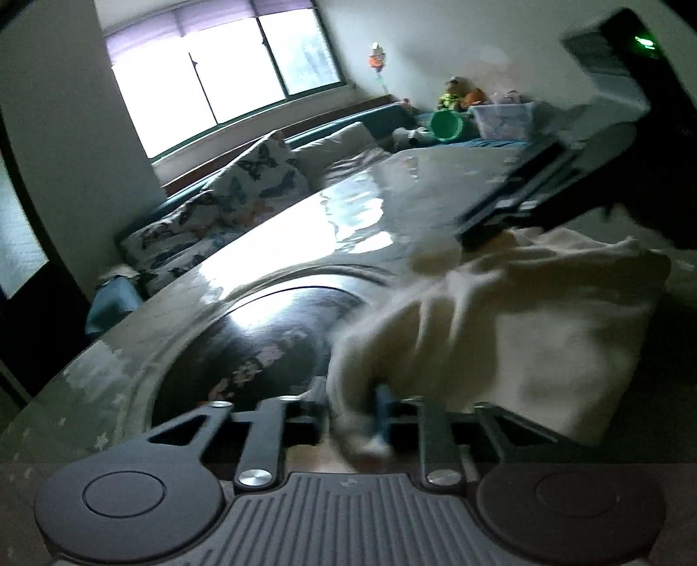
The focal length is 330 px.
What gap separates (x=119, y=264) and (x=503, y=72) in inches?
105.92

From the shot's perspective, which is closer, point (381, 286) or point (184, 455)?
point (184, 455)

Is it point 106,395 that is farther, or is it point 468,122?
point 468,122

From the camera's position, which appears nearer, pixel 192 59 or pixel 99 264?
pixel 99 264

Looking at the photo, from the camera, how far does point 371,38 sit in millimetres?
2104

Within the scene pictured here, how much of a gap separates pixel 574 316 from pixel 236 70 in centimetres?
308.8

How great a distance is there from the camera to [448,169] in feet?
1.678

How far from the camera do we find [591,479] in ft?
0.162

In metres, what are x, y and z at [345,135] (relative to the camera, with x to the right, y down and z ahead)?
(-0.037, -1.127, 1.943)

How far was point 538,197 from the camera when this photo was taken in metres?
0.153

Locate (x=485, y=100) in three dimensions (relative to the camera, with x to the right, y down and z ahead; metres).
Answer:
(0.949, -1.446, 1.804)

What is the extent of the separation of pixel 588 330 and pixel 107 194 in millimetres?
2137

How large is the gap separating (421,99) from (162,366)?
8.981 feet

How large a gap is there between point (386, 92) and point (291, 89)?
0.882 meters

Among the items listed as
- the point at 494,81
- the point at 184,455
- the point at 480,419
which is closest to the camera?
the point at 184,455

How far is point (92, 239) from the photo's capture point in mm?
1443

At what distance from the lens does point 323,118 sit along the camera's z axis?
237.9 cm

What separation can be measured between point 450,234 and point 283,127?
2694mm

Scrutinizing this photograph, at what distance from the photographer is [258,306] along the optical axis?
1.109 ft

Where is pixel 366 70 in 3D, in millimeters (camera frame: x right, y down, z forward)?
(142, -2180, 2424)

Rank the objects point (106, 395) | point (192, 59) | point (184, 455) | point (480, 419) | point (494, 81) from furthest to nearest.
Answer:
point (192, 59) > point (494, 81) > point (106, 395) > point (480, 419) > point (184, 455)

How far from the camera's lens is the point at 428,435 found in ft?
0.262

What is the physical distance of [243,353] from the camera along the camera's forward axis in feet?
0.915
